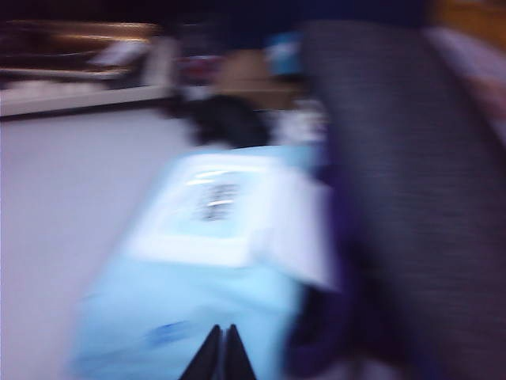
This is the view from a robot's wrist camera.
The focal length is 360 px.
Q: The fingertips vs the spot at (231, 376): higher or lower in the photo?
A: higher
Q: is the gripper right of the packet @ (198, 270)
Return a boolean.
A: true
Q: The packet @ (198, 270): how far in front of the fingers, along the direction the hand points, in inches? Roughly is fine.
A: 3in
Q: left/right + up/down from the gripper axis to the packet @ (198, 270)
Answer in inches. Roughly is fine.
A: left 1in / down 2in
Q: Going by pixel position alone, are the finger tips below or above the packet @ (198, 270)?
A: below
